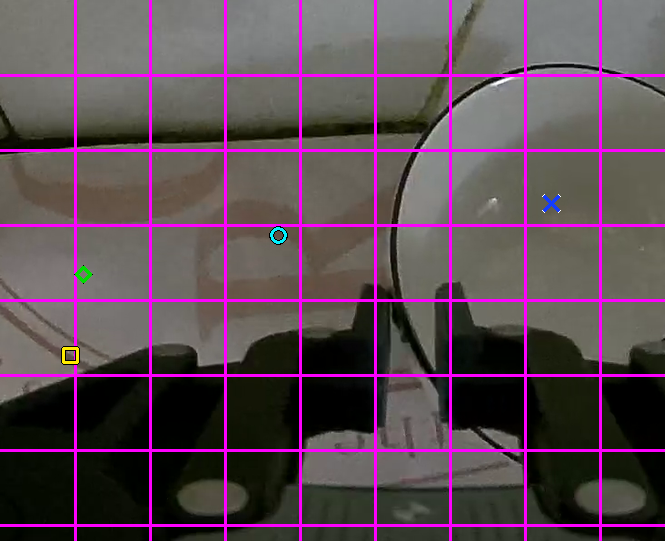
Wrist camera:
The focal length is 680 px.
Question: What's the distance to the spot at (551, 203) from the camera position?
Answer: Its depth is about 7.8 in.

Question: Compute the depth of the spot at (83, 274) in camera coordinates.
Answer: It's 8.3 in away.

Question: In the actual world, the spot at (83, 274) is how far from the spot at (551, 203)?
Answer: About 5.9 in apart.

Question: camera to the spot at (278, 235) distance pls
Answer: Depth: 8.8 in.

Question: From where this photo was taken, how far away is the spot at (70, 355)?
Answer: About 8.0 in.

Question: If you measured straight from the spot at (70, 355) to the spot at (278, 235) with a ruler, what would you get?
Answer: About 3.1 in, straight-line.

